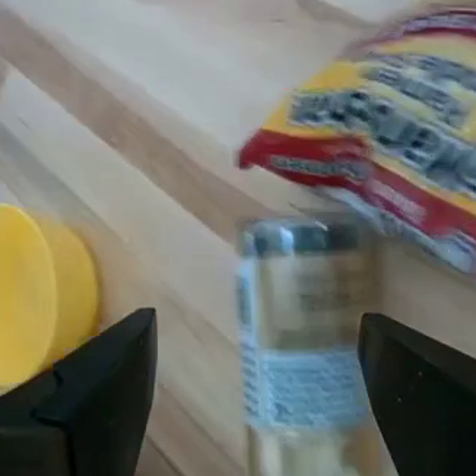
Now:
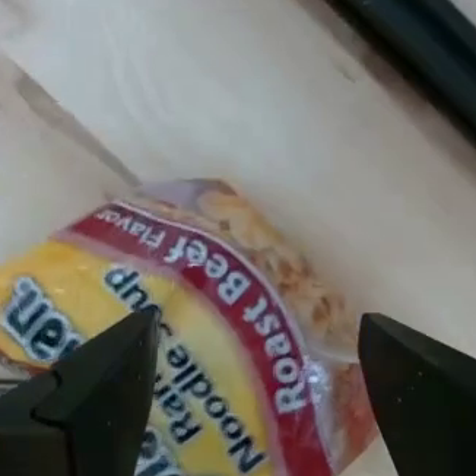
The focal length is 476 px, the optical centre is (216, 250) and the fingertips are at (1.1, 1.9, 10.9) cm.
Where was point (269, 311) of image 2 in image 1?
out of view
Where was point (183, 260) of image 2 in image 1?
[417, 27]
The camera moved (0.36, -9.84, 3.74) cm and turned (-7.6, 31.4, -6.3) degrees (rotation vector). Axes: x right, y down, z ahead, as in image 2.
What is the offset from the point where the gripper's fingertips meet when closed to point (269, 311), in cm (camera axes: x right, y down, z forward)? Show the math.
Same point in image 1: out of view, so can't triangulate
Depth ≈ 12.8 cm
Right of the camera = (x - centre x) × depth / focal length = (269 - 216) × 12.8 / 476 = 1.4 cm
Down from the camera = (y - centre y) × depth / focal length = (311 - 250) × 12.8 / 476 = 1.6 cm
From the fingertips = (right, down, depth) - fingertips = (1.4, 1.6, 12.8) - (1.1, 1.9, 10.9) = (0.3, -0.3, 1.9) cm
Between the fingers? no
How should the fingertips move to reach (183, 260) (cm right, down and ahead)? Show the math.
Same point in image 1: (417, 27)
Lens distortion: small
Corrected for the turn = (417, 27) rotated by (7.6, -31.4, 6.3) degrees = (175, -24)
Parallax in y = -24 - 260 = -284 px
Pixels from centre = -24 - 250 = -274 px
Depth = (focal length × move down - pixels from centre × move ahead) / parallax = (476 × (-9.84) - (-274) × 3.74) / (-284) = (-4683.84 - (-1024.76)) / (-284) = -3659.08 / (-284) = 12.9 cm
Right of the camera = (x - centre x) × depth / focal length = (183 - 216) × 12.9 / 476 = -0.9 cm
Down from the camera = (y - centre y) × depth / focal length = (260 - 250) × 12.9 / 476 = 0.3 cm
From the fingertips = (right, down, depth) - fingertips = (-0.9, 0.3, 12.9) - (1.1, 1.9, 10.9) = (-2.0, -1.6, 2.0) cm
Between the fingers? no
